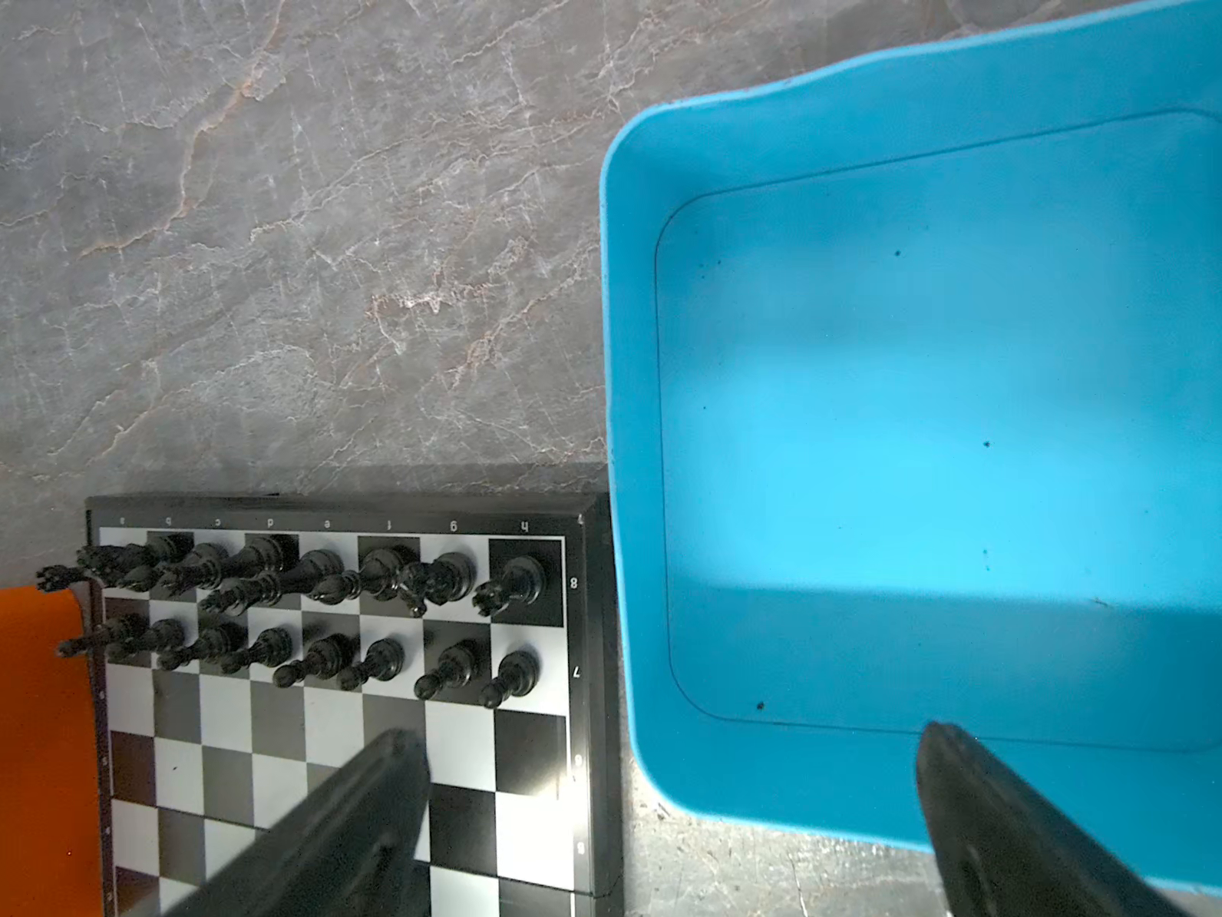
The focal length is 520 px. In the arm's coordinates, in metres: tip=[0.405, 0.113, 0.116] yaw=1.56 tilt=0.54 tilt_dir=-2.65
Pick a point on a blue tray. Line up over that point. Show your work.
Blue tray: pixel (946, 400)
Where the gripper would land: (740, 605)
Error right in the picture: about 0.069 m
Error up in the picture: about 0.069 m
Picture right, in the arm's axes = (cos(yaw), sin(yaw)) = (cos(1.56), sin(1.56)) = (0.011, 1.000)
Picture up, in the arm's axes = (-sin(yaw), cos(yaw)) = (-1.000, 0.011)
Move = error right * picture right + error up * picture up = 0.069 * (0.011, 1.000) + 0.069 * (-1.000, 0.011) = (-0.068, 0.070) m
Target = tip + move = (0.405, 0.113) + (-0.068, 0.070) = (0.337, 0.183) m
Distance to move = sqrt((-0.068)^2 + 0.070^2) = 0.098 m
Lined up before the move (within 0.02 m)? 0.098 >= 0.02, so no
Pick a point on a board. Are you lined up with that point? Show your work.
Board: pixel (523, 830)
Where the gripper would land: (740, 605)
Error right in the picture: about -0.084 m
Error up in the picture: about -0.085 m
Picture right, in the arm's axes = (cos(yaw), sin(yaw)) = (cos(1.56), sin(1.56)) = (0.011, 1.000)
Picture up, in the arm's axes = (-sin(yaw), cos(yaw)) = (-1.000, 0.011)
Move = error right * picture right + error up * picture up = -0.084 * (0.011, 1.000) + (-0.085) * (-1.000, 0.011) = (0.084, -0.085) m
Target = tip + move = (0.405, 0.113) + (0.084, -0.085) = (0.489, 0.028) m
Distance to move = sqrt(0.084^2 + (-0.085)^2) = 0.120 m
Lined up (within 0.02 m)? 0.120 >= 0.02, so no
